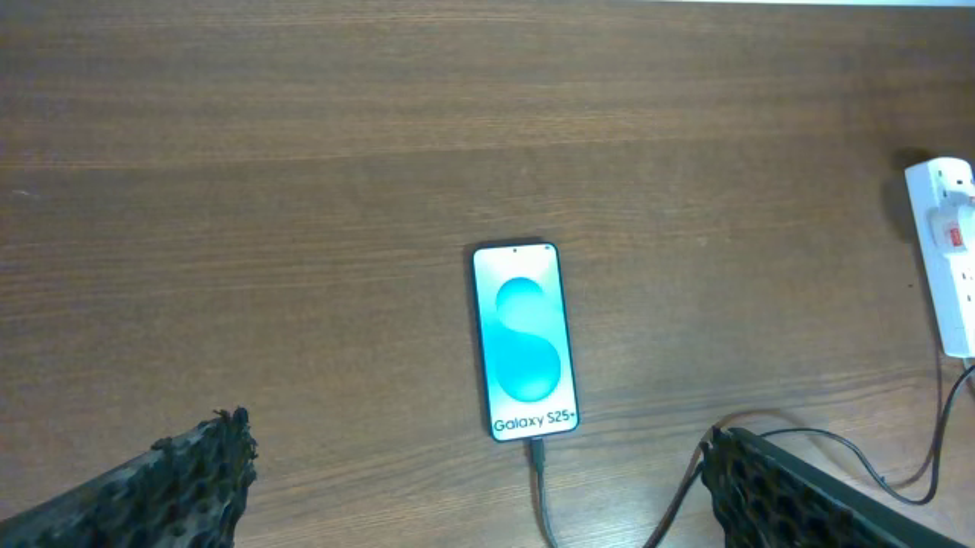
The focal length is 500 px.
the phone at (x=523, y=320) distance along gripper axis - 0.28 metres
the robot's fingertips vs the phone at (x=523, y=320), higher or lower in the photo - lower
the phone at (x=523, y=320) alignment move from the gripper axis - right: 0.03 metres / down: 0.14 metres
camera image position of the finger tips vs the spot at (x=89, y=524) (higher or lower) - higher
